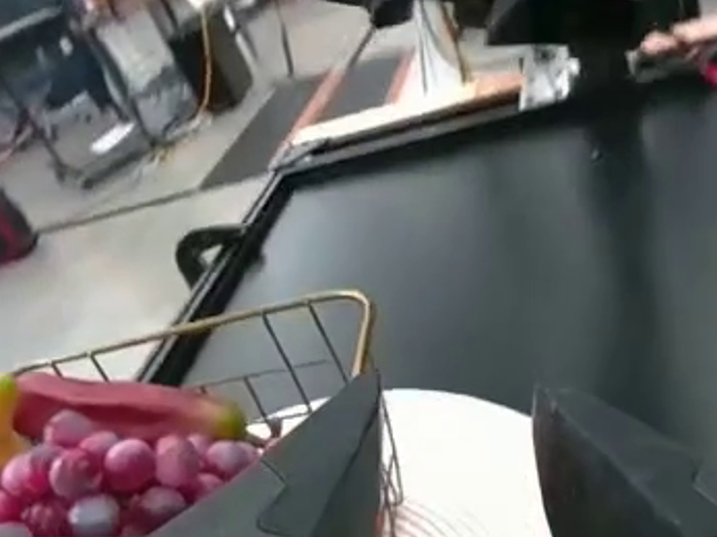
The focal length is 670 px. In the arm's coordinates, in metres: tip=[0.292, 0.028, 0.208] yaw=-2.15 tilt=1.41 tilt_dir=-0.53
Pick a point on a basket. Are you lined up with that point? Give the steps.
Basket: at (279, 391)
Spot straight below the gripper: below the image
Error right in the image ≈ -0.161 m
Error up in the image ≈ 0.290 m
Image right, in the arm's axes = (cos(yaw), sin(yaw)) = (cos(-2.15), sin(-2.15)) = (-0.547, -0.837)
Image up, in the arm's axes = (-sin(yaw), cos(yaw)) = (0.837, -0.547)
Move = error right × image right + error up × image up = -0.161 × (-0.547, -0.837) + 0.290 × (0.837, -0.547) = (0.331, -0.024) m
Target = tip + move = (0.292, 0.028) + (0.331, -0.024) = (0.623, 0.004) m
Distance to move = √(0.331² + (-0.024)²) = 0.332 m
Lined up (within 0.02 m)? 0.332 ≥ 0.02, so no
